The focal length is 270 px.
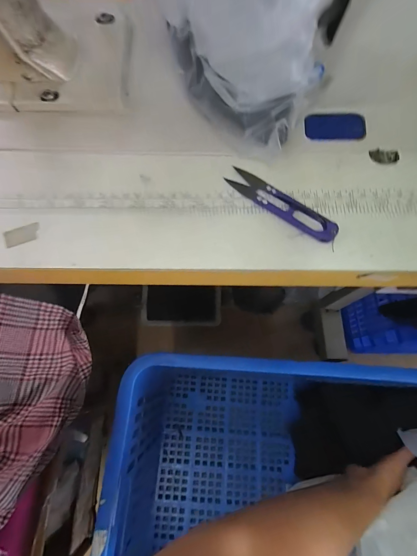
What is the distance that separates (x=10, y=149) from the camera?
0.247m

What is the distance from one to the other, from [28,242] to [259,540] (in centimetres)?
32.1

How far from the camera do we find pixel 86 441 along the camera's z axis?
1.835 ft

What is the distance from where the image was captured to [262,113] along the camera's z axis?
0.204 metres

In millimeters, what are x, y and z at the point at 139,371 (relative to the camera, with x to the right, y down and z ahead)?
(-88, 119, 346)

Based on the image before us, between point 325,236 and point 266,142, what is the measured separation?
0.095 meters

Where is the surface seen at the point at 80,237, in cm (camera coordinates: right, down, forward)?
(-10.4, -3.2, 22.1)

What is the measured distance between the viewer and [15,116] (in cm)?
24.9

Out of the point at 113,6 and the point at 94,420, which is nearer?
the point at 113,6

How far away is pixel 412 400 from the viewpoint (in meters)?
0.496

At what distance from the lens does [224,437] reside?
581 millimetres

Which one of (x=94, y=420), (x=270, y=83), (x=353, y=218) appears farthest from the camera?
(x=94, y=420)

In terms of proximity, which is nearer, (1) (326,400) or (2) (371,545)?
(2) (371,545)

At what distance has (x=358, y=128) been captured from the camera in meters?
0.253

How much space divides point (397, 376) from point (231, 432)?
1.199ft

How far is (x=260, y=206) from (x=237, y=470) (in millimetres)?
563

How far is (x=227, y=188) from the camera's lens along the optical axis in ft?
0.757

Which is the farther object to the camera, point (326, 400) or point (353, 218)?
point (326, 400)

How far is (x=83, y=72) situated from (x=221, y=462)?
666 millimetres

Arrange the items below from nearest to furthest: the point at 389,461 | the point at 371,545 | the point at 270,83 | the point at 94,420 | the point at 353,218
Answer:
the point at 270,83 → the point at 353,218 → the point at 371,545 → the point at 389,461 → the point at 94,420

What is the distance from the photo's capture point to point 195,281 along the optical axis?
0.232 metres

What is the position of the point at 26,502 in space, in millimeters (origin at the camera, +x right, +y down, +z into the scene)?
(-276, 340, 412)

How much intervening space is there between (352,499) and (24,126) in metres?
0.529
